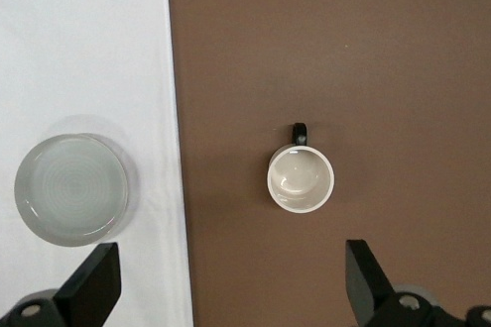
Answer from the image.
Q1. How wide is the gray plate, so I know how far to open the claw? Report lengths in centimeters. No need to be exact. Number only.
A1. 19

Q2. Any idea how far the gray plate at x=72, y=188 is from the white mug at x=301, y=179? Report lengths in centimeters. No need to be exact. Number only.
A2. 37

Q3. Camera-to-gray plate range? Report lengths in centimeters. No need to be exact. Number only.
A3. 62

